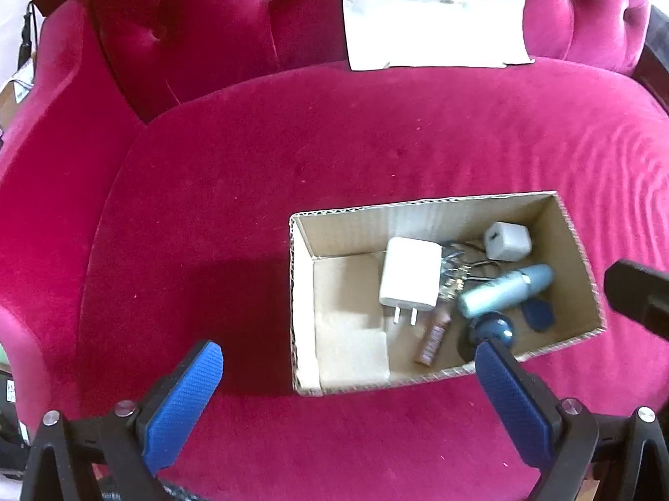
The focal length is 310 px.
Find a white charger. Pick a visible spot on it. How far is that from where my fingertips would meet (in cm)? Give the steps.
Where the fingertips would meet: at (345, 333), depth: about 13.1 cm
White charger: at (411, 272), depth: about 22.3 cm
Forward = object depth - fingertip depth = 22.3 - 13.1 = 9.2 cm
Right of the fingertips: about 4.8 cm
Down from the fingertips: about -2.0 cm
Distance = sqrt(forward^2 + right^2 + down^2) = sqrt(9.2^2 + 4.8^2 + (-2.0)^2) = 10.6 cm
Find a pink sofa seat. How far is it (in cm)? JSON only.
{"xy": [211, 13], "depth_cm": 31.9}
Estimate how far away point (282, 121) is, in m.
0.345
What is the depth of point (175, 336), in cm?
24.4
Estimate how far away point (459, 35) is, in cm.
36.0
